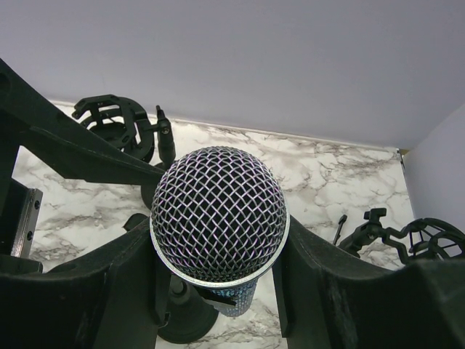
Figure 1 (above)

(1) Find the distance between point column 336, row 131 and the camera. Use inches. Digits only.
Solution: 24.3
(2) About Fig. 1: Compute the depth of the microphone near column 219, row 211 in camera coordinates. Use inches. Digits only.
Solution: 3.4
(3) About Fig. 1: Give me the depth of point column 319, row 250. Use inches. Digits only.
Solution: 3.2
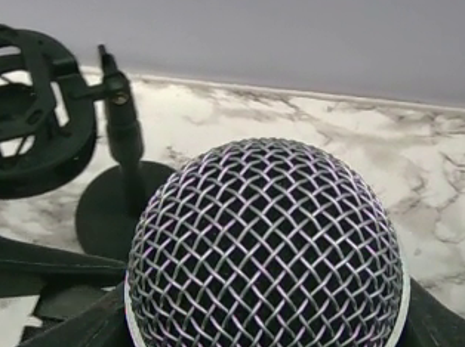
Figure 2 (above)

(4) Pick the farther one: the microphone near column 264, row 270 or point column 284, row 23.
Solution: point column 284, row 23
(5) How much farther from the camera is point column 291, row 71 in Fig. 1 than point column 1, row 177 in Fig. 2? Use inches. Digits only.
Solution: 6.8
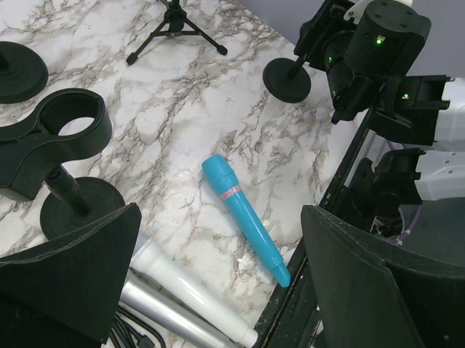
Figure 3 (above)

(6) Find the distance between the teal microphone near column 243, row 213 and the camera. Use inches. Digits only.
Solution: 17.6
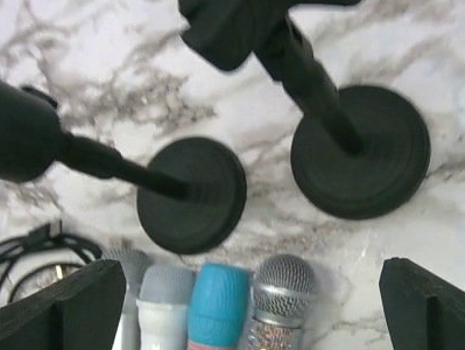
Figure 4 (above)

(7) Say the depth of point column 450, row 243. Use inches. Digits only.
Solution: 12.4
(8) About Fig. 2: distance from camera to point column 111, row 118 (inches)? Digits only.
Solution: 15.2
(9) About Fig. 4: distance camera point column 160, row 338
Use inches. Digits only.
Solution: 14.3
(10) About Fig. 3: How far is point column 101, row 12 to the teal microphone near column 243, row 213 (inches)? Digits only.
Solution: 18.6
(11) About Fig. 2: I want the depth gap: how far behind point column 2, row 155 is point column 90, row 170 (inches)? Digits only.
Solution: 8.8
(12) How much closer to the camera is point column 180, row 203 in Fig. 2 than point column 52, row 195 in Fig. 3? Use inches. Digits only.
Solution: 11.5
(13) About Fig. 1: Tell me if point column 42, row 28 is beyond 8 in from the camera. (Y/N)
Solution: Y
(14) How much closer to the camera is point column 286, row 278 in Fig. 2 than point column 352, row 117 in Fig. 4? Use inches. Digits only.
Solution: 10.5
